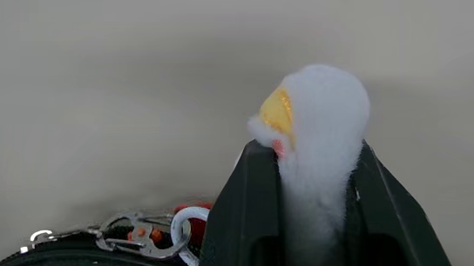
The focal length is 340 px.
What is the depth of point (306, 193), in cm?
6.8
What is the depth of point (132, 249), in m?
0.114
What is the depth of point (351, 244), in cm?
6.4
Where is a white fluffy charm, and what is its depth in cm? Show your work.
Location: (312, 119)
Edge pixels: (286, 262), (317, 65)
Size in the image = √((317 − 286)² + (262 − 65)²) = 199 px
Actual size ≈ 4.4 cm
Depth = focal length × actual size / size in the image = 340 × 4.4 / 199 = 7.5 cm
